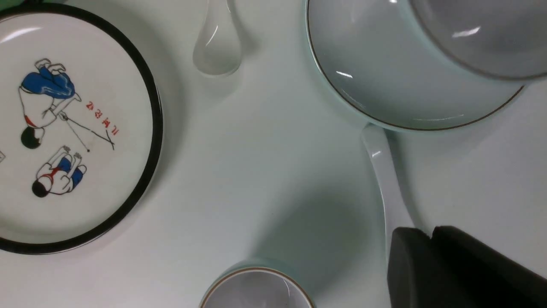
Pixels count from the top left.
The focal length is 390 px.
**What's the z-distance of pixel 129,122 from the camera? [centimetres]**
30.2 centimetres

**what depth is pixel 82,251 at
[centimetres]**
30.9 centimetres

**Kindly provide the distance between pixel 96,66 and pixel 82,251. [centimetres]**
14.7 centimetres

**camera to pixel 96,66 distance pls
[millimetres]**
304 millimetres

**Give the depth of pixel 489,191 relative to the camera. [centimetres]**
29.8 centimetres

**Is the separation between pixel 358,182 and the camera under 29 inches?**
Yes

